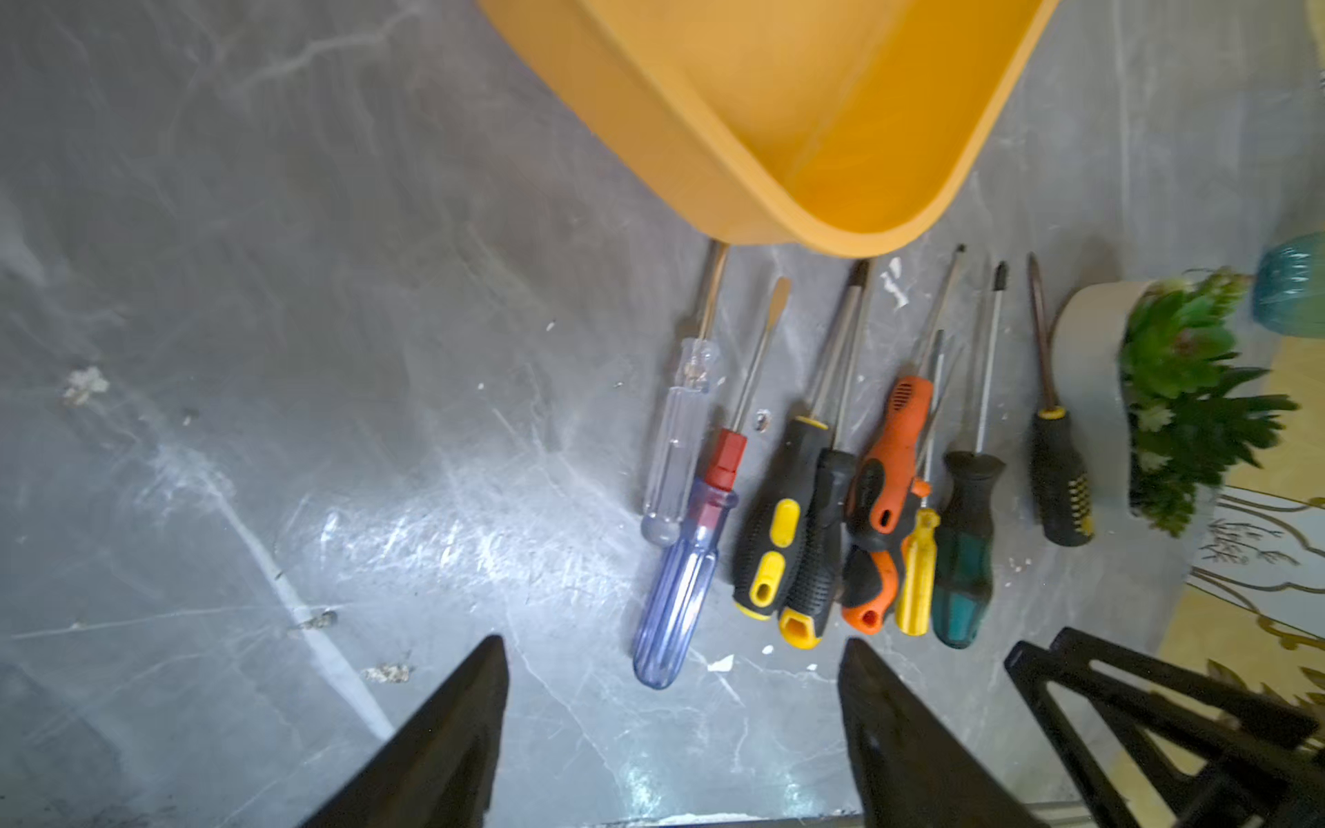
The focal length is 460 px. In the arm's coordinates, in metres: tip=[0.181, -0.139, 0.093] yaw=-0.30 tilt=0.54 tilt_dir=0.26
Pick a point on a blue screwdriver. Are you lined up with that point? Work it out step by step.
Blue screwdriver: pixel (683, 582)
Going straight down, the gripper lands at: (559, 503)
Error right in the picture ≈ 0.045 m
Error up in the picture ≈ -0.035 m
Picture right, in the arm's axes = (cos(yaw), sin(yaw)) = (cos(-0.30), sin(-0.30)) = (0.955, -0.296)
Picture up, in the arm's axes = (-sin(yaw), cos(yaw)) = (0.296, 0.955)
Move = error right × picture right + error up × picture up = 0.045 × (0.955, -0.296) + (-0.035) × (0.296, 0.955) = (0.033, -0.047) m
Goal = tip + move = (0.181, -0.139) + (0.033, -0.047) = (0.214, -0.186) m
Length of the move = √(0.033² + (-0.047)²) = 0.057 m
Lined up (within 0.02 m)? 0.057 ≥ 0.02, so no
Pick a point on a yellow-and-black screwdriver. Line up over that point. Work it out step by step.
Yellow-and-black screwdriver: pixel (1060, 484)
Going straight down, the gripper lands at: (559, 503)
Error right in the picture ≈ 0.330 m
Error up in the picture ≈ -0.045 m (measured in the arm's xy plane; from this camera angle, the point appears above the landing spot)
Picture right, in the arm's axes = (cos(yaw), sin(yaw)) = (cos(-0.30), sin(-0.30)) = (0.955, -0.296)
Picture up, in the arm's axes = (-sin(yaw), cos(yaw)) = (0.296, 0.955)
Move = error right × picture right + error up × picture up = 0.330 × (0.955, -0.296) + (-0.045) × (0.296, 0.955) = (0.302, -0.141) m
Goal = tip + move = (0.181, -0.139) + (0.302, -0.141) = (0.483, -0.280) m
Length of the move = √(0.302² + (-0.141)²) = 0.333 m
Lined up already (within 0.02 m)? 0.333 ≥ 0.02, so no
